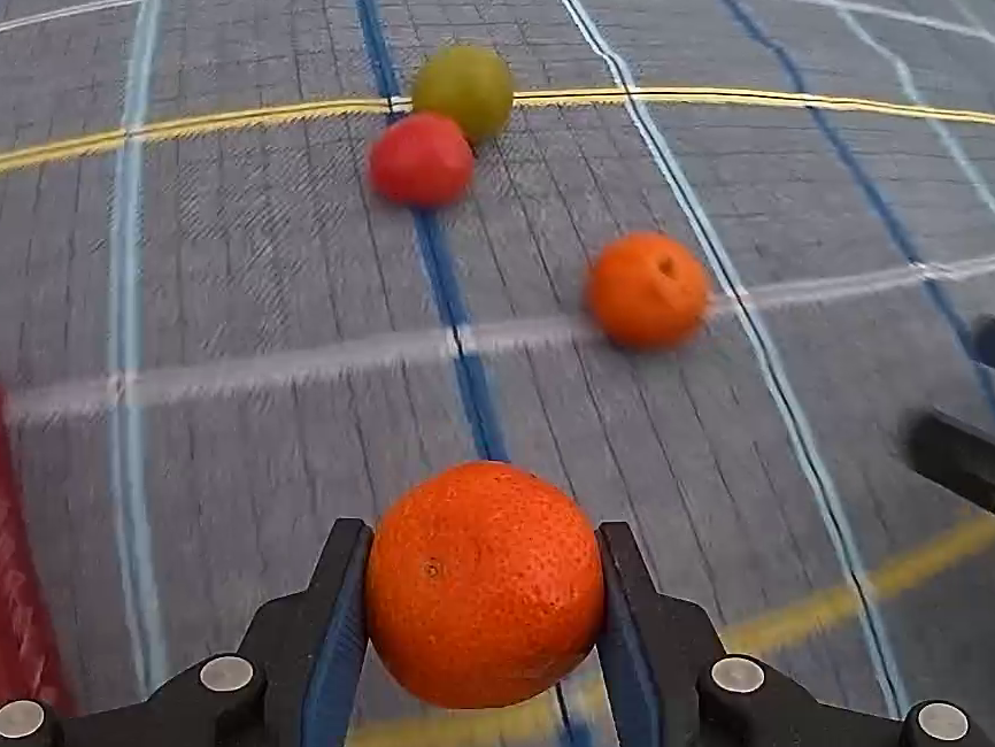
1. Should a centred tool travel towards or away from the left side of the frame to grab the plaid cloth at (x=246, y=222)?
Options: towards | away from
towards
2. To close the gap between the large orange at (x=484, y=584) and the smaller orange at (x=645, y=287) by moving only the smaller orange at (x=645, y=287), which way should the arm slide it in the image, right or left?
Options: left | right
left
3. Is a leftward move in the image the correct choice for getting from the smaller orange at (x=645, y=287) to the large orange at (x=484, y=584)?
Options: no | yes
yes
